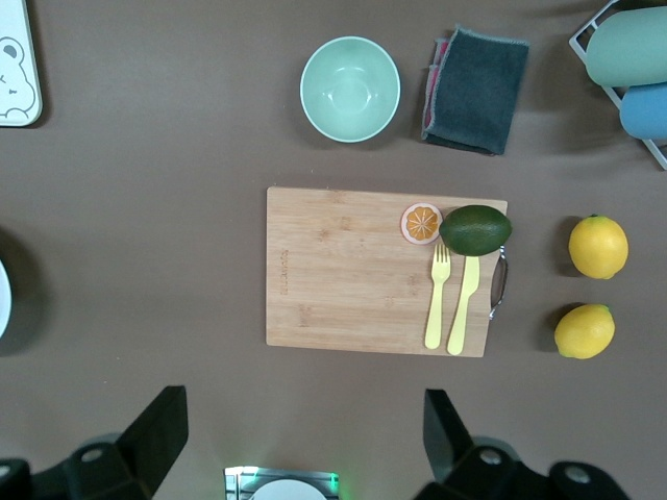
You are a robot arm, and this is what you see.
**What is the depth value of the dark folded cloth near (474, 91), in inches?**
20.0 in

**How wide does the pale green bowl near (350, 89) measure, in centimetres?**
12.1 cm

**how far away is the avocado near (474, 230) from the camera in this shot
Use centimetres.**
49.7 cm

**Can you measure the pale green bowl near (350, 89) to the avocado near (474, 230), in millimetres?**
239 mm

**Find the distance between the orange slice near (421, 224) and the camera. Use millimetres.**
551 mm

